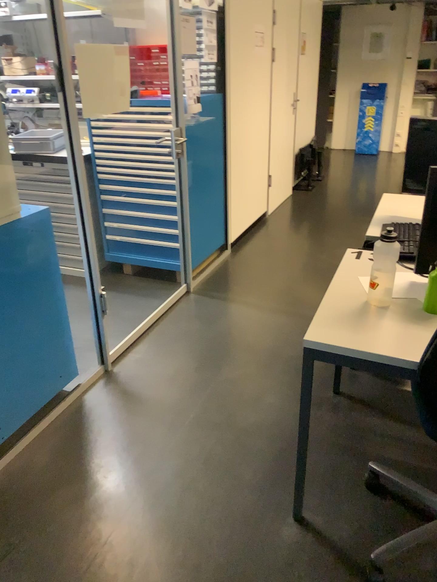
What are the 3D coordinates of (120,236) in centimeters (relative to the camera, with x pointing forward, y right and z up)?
(358, -72, 36)

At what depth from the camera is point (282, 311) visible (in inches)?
121

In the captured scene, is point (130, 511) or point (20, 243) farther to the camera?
point (20, 243)

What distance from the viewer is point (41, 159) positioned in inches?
134

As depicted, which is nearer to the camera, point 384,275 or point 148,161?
point 384,275

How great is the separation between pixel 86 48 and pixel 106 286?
5.67 ft

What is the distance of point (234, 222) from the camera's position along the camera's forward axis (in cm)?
420

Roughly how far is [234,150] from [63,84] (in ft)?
6.95

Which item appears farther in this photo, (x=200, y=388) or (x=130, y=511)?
(x=200, y=388)

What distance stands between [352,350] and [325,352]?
0.25ft

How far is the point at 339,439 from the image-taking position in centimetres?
203

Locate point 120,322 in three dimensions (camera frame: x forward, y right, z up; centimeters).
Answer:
(296, -59, -23)

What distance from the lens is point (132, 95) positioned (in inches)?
142

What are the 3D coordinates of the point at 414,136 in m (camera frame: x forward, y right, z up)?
(2.23, 0.91, 0.69)

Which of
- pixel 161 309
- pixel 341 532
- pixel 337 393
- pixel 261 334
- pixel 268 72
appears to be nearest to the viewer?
pixel 341 532

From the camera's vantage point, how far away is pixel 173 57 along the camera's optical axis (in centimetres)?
281

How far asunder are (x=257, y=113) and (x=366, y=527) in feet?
11.8

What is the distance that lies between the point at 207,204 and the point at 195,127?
24.8 inches

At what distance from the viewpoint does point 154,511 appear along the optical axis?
5.65 feet

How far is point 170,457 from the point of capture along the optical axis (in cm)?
197

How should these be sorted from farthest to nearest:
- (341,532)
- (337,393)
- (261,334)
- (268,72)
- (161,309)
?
1. (268,72)
2. (161,309)
3. (261,334)
4. (337,393)
5. (341,532)

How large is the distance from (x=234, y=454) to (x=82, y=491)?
0.60 meters

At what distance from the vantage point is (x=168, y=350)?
8.89 ft
